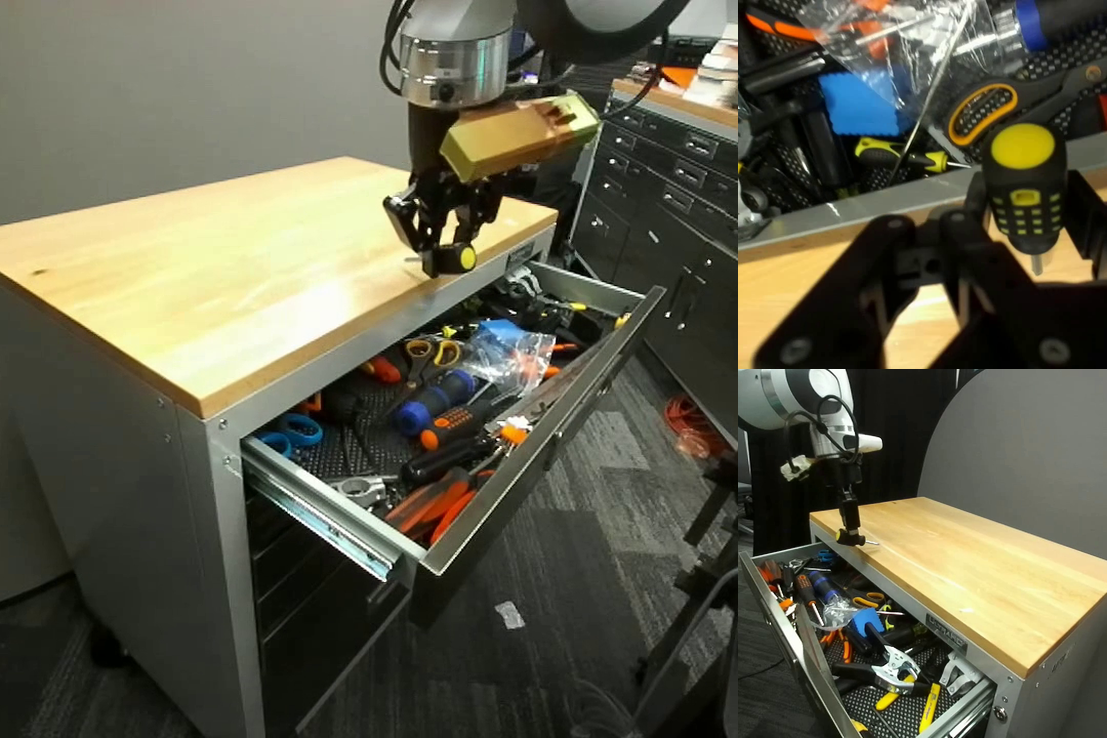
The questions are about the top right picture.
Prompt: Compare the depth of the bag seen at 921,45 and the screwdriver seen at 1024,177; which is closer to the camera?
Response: Pretty sure it's the screwdriver.

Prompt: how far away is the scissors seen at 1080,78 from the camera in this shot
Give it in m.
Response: It's roughly 0.301 m from the lens.

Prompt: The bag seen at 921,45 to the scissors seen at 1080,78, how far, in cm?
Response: Estimated: 13.5 cm.

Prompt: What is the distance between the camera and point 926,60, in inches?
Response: Somewhere near 12.6 in.

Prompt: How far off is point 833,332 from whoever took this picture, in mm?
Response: Close to 83 mm.

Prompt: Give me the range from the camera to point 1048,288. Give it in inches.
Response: The depth is 3.5 in.

